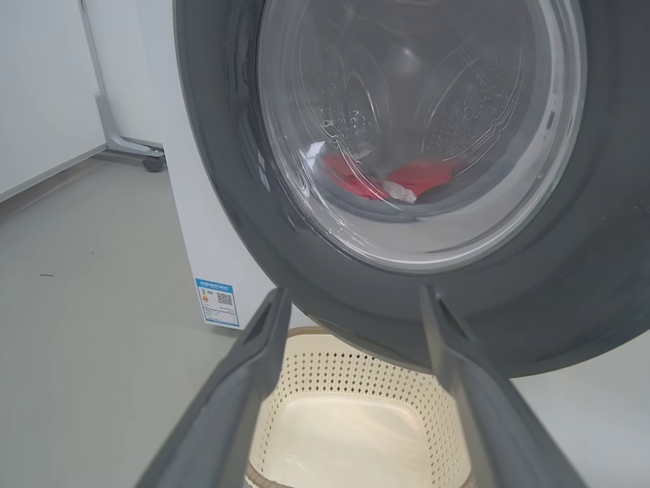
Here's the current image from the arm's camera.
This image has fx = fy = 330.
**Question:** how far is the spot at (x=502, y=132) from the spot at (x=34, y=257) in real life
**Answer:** about 80 centimeters

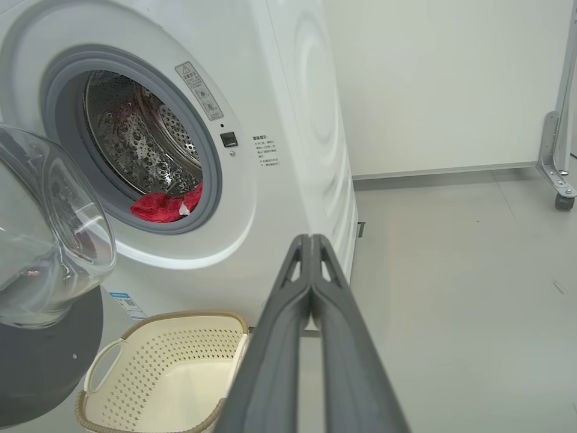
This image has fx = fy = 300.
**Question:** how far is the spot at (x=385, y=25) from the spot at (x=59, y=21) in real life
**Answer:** about 70 centimeters

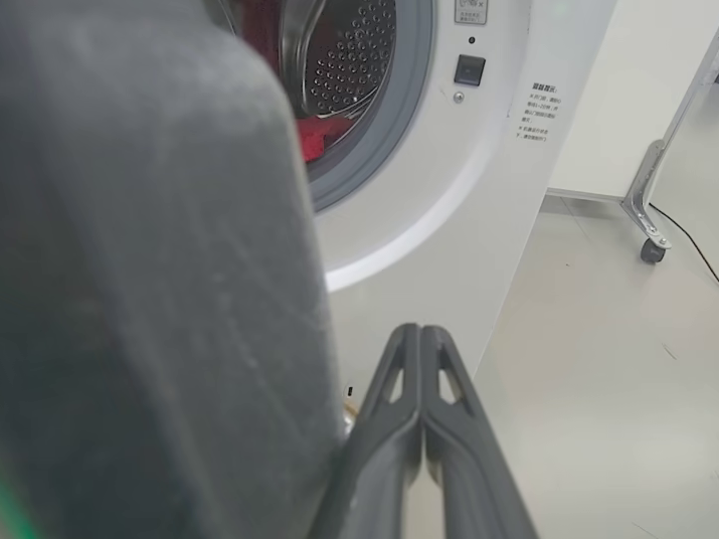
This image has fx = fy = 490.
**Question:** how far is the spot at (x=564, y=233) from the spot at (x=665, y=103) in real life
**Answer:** about 36 centimeters

